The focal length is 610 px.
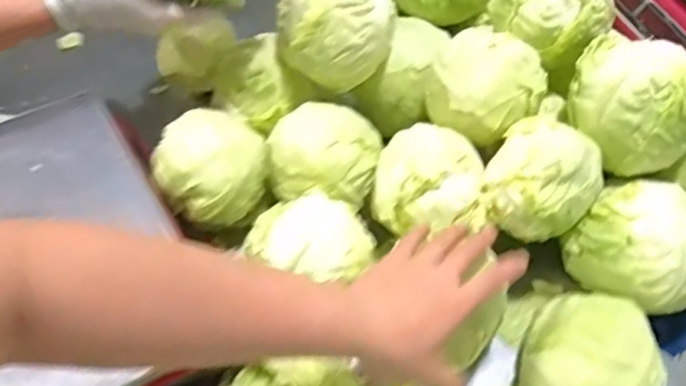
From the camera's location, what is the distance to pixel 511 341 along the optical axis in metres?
0.580

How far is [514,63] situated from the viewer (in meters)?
0.561

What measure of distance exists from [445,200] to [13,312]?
1.285ft

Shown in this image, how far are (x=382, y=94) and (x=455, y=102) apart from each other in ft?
0.348

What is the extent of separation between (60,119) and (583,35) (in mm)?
499

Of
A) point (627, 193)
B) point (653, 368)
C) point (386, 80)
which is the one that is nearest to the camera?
point (653, 368)

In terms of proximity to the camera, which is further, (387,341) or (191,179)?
(191,179)

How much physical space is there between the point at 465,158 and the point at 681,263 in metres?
0.202

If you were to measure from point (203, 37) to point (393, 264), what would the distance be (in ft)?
1.239

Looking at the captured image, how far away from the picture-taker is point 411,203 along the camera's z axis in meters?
0.563

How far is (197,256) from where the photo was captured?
0.326 m

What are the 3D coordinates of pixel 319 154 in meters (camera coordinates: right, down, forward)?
(-0.022, -0.037, 0.575)

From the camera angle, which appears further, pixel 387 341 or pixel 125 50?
pixel 125 50

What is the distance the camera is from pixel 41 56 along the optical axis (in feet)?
2.406

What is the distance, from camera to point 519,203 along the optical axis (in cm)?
53.0

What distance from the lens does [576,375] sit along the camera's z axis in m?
0.480

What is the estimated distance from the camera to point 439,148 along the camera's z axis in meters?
0.586

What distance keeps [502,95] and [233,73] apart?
276 mm

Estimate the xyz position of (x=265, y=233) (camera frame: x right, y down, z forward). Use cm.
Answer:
(-6.6, 3.4, 51.8)

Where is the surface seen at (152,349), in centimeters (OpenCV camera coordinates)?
(-9.8, 8.1, 31.4)

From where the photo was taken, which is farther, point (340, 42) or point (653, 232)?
point (340, 42)

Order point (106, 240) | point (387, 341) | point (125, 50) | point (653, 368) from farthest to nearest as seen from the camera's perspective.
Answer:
point (125, 50), point (653, 368), point (387, 341), point (106, 240)

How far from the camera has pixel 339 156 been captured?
0.578 meters
